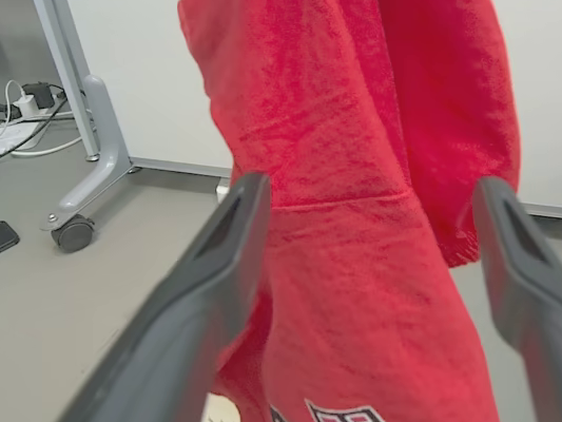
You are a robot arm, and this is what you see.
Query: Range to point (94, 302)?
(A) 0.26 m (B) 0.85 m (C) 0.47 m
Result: (B)
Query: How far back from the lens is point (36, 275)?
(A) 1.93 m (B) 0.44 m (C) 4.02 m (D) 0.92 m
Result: (D)
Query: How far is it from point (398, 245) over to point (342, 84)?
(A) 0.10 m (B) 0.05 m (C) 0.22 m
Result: (B)
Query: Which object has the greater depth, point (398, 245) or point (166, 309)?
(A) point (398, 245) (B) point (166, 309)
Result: (A)
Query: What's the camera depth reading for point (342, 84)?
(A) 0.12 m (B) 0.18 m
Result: (A)
